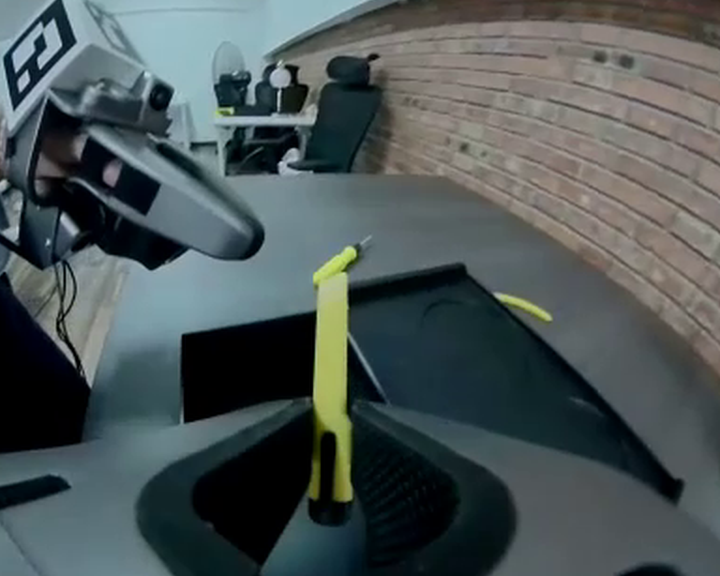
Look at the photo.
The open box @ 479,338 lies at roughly 19.9 centimeters from the camera.
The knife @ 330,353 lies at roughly 12.6 centimeters from the camera.
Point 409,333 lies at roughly 19.6 centimeters from the camera.
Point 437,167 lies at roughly 104.1 centimeters from the camera.
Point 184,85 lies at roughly 274.7 centimeters from the camera.
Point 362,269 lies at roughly 37.1 centimeters from the camera.
